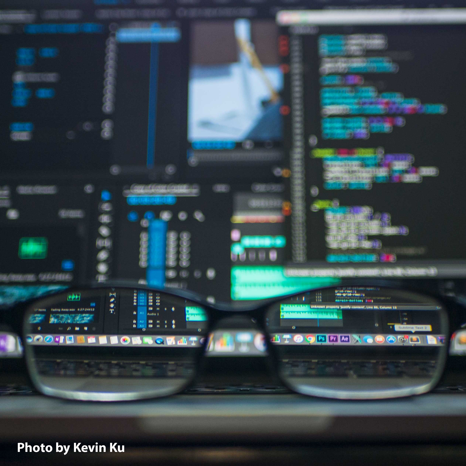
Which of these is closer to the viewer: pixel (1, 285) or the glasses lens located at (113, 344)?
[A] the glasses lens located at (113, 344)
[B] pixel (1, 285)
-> A
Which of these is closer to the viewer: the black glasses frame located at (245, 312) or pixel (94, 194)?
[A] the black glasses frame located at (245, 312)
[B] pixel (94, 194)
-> A
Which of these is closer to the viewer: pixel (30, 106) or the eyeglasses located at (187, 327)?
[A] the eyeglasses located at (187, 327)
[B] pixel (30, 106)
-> A
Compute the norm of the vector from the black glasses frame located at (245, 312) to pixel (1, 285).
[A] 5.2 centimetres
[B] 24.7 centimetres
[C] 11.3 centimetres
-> C
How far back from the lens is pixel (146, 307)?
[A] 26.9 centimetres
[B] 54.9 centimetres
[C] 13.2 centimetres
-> C
